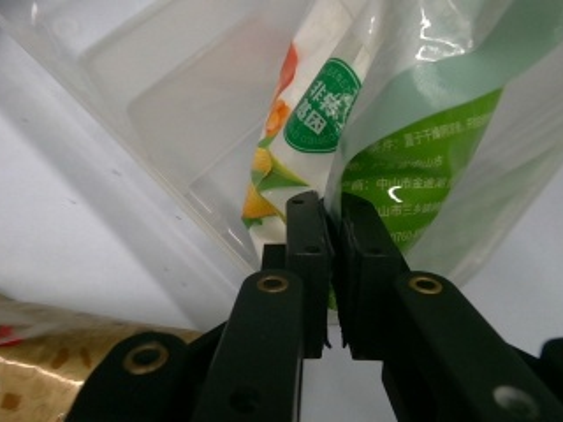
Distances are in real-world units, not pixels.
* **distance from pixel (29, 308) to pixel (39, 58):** 0.13 meters
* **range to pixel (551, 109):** 0.20 meters
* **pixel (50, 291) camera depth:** 0.16 meters
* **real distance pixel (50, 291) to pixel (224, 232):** 0.07 meters
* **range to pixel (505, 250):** 0.17 meters
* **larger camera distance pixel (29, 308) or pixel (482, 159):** Pixel (482, 159)
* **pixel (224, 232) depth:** 0.17 meters
